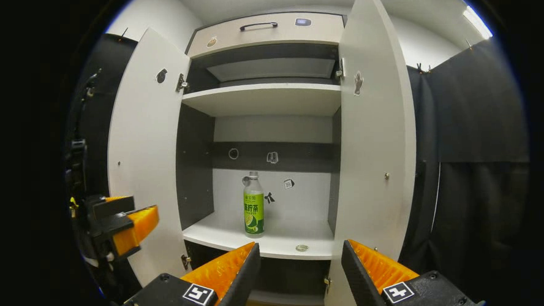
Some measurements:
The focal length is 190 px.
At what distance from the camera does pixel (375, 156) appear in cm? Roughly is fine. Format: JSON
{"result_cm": 20}
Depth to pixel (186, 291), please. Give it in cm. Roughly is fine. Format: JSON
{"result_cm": 6}
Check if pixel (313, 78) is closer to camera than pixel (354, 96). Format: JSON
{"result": false}
